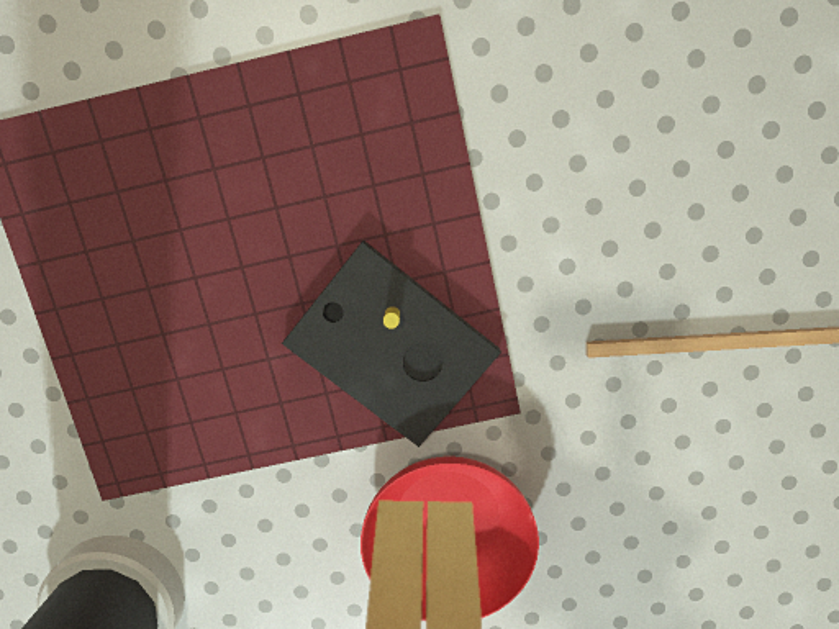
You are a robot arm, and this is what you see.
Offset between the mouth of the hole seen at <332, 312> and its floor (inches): 0.3 inches
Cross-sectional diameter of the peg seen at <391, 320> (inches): 0.4 inches
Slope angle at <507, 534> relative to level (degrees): 35°
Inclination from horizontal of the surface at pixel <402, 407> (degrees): 0°
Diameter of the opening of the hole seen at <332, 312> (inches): 0.5 inches
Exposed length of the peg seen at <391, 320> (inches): 0.7 inches
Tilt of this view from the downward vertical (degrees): 13°
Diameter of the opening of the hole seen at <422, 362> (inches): 1.0 inches
